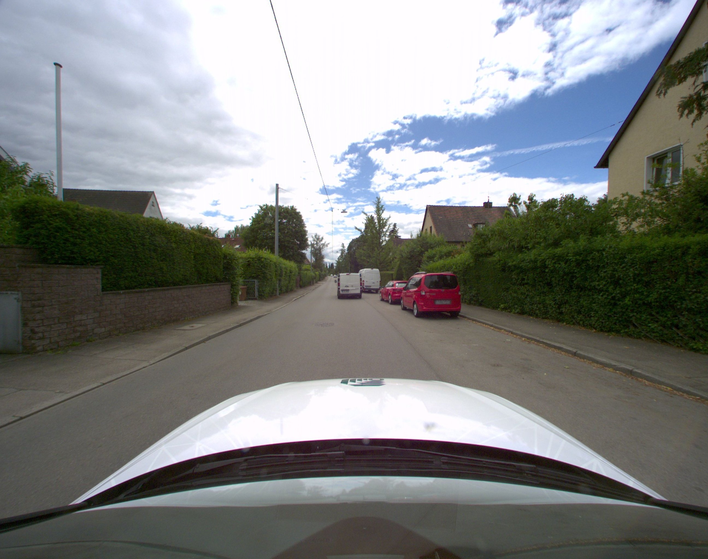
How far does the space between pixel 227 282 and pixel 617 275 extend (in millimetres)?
13445

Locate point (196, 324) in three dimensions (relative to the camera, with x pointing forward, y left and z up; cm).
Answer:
(845, 520, -146)

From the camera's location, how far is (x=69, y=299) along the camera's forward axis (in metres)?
5.76

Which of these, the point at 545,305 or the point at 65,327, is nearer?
the point at 65,327

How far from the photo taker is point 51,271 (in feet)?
18.0

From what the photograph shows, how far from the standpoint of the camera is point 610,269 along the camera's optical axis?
595 cm

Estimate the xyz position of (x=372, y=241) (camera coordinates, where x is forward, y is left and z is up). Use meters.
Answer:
(45.64, -2.29, 6.18)

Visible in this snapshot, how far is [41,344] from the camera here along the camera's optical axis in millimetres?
5341

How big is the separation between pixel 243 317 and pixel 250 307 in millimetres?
3407

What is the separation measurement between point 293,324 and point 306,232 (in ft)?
104

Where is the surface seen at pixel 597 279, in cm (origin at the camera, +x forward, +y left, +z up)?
(640, -577, -3)

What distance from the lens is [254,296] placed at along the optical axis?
1731 cm

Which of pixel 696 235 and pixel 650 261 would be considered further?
pixel 650 261

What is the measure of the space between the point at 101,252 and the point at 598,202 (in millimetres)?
12552

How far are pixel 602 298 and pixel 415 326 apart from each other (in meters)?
4.57

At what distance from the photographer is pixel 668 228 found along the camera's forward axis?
5.43m

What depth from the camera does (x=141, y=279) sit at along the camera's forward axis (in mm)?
7847

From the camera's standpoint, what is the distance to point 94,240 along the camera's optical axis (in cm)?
636

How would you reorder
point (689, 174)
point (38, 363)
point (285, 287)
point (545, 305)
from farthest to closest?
point (285, 287)
point (545, 305)
point (689, 174)
point (38, 363)

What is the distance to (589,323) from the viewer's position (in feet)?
22.7

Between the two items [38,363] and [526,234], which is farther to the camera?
[526,234]

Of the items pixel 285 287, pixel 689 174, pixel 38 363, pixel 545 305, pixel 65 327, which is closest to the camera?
pixel 38 363

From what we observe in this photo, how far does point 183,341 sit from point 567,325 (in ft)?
32.8
